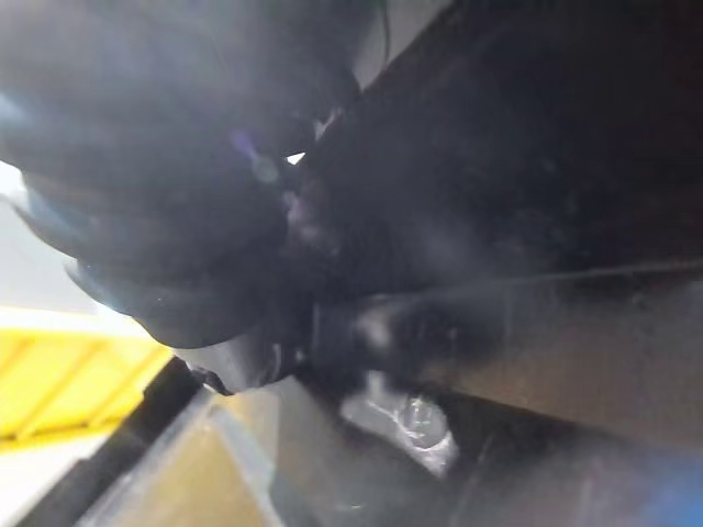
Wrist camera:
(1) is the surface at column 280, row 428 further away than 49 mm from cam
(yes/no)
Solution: Yes.
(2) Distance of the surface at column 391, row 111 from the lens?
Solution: 63 mm from the camera.
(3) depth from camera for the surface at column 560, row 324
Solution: The depth is 55 mm.
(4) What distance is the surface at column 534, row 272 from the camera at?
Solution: Approximately 60 mm.
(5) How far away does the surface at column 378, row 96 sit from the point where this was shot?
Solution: That's 63 mm.
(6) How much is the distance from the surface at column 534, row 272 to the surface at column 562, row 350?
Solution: 14 mm or so.
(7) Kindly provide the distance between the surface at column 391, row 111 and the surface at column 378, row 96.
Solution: roughly 4 mm
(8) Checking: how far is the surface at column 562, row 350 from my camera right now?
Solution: About 54 mm from the camera.
